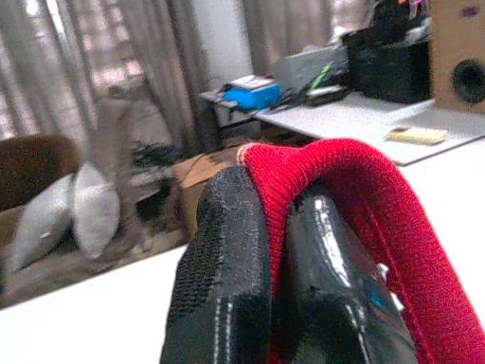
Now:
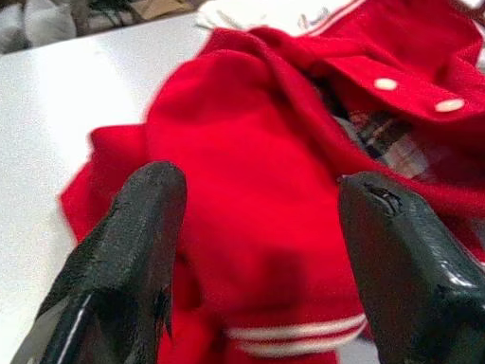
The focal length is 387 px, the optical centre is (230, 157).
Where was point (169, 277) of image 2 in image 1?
on the gripper
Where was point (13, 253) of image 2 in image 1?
out of view
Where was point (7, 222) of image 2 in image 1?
out of view
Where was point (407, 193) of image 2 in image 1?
on the gripper
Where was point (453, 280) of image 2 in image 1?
on the gripper
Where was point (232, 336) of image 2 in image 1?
out of view
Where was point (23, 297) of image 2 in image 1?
out of view
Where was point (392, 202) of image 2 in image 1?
on the gripper
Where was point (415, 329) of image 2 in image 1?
on the gripper
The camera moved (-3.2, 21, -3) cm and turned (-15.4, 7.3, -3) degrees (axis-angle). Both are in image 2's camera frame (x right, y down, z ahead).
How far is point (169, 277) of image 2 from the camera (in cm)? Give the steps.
In image 1: it moves with the camera, so can't triangulate
Estimated depth ≈ 8.1 cm
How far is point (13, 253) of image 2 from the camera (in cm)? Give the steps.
In image 1: out of view, so can't triangulate
Estimated depth ≈ 26.9 cm
